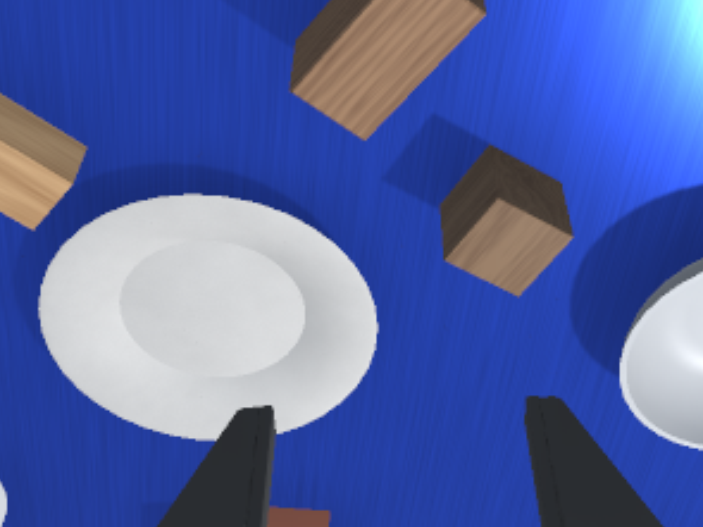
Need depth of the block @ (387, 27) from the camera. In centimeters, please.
37.3

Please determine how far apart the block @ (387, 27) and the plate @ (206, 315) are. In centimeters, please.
19.2

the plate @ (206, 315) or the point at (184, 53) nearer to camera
point at (184, 53)

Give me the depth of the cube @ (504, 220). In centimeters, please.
43.0

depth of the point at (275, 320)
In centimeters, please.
51.4

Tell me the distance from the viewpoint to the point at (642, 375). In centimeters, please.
51.0

